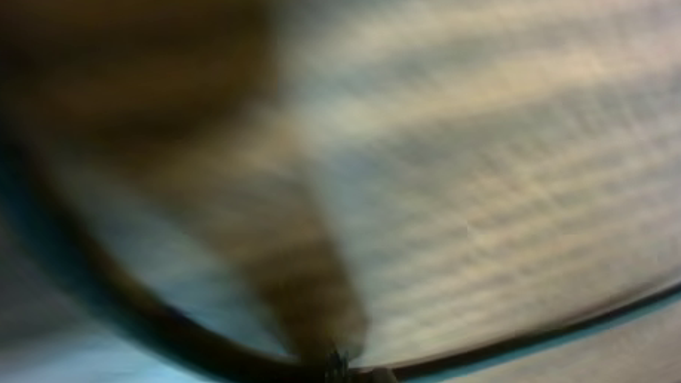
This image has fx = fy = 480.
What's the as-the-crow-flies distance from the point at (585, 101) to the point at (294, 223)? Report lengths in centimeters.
5.3
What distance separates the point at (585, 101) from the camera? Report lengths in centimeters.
8.0
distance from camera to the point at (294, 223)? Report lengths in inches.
2.9
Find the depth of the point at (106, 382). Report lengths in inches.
3.1
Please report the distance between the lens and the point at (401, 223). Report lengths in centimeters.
8.2
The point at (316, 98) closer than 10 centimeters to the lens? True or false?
true
